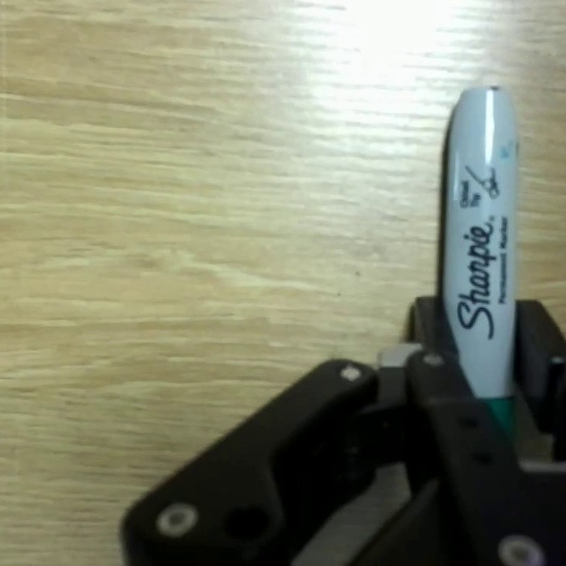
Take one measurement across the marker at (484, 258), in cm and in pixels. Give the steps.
Physical size ~ 2.0 cm
Edge pixels: (444, 258), (515, 258)
Size in the image = 515 - 444 = 71 px
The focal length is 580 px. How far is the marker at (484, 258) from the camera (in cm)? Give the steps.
Depth = focal length * physical size / size in the image = 580 * 2.0 / 71 = 16.3 cm
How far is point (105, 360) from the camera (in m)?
0.171
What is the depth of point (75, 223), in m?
0.168
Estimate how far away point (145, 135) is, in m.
0.168
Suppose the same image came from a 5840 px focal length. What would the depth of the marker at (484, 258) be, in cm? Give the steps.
Depth = focal length * physical size / size in the image = 5840 * 2.0 / 71 = 164.5 cm
